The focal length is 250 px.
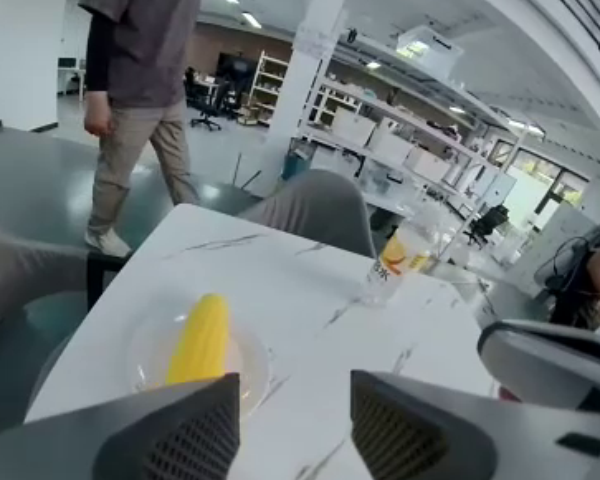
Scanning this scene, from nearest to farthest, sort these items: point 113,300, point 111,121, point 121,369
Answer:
point 121,369 → point 113,300 → point 111,121

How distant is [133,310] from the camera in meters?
0.259

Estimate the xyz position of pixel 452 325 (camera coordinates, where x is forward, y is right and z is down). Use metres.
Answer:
(0.452, 0.313, 0.172)

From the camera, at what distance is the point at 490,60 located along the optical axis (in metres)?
2.389

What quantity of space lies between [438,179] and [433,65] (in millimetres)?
1009

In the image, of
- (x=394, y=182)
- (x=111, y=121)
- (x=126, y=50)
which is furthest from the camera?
(x=394, y=182)

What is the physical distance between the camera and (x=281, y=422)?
218 millimetres

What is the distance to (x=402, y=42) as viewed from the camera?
1.884 m

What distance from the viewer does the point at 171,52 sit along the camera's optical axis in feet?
2.403

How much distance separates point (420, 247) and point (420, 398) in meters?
0.320

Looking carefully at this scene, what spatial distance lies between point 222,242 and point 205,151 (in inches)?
127.38

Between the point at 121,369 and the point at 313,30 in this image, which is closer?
the point at 121,369

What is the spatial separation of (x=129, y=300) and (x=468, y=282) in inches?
129.70

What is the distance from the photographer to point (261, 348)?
0.921 ft

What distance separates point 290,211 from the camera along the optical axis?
820 millimetres

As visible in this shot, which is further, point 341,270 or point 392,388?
point 341,270

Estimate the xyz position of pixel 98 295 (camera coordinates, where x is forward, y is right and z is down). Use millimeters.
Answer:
(450, -444, 119)

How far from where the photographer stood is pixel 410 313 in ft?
1.436

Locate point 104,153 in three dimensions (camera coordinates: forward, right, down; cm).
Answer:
(85.7, -81.2, -37.3)

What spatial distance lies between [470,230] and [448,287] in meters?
4.799

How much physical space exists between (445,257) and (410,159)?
139.7 centimetres

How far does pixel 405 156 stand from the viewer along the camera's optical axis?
2.119 m

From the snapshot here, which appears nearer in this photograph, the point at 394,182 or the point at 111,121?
the point at 111,121
